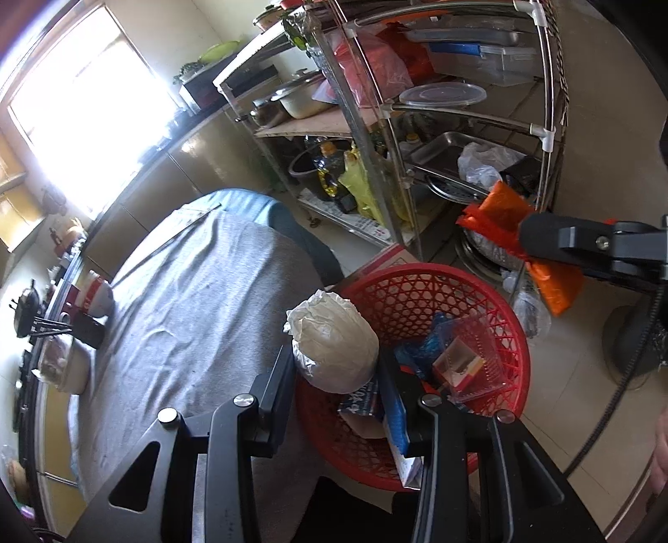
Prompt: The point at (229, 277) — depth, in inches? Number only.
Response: 12.7

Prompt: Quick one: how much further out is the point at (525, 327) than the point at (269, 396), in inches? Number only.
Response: 14.9

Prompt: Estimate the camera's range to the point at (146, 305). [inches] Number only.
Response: 16.1

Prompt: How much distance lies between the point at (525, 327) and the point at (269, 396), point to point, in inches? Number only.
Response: 23.6

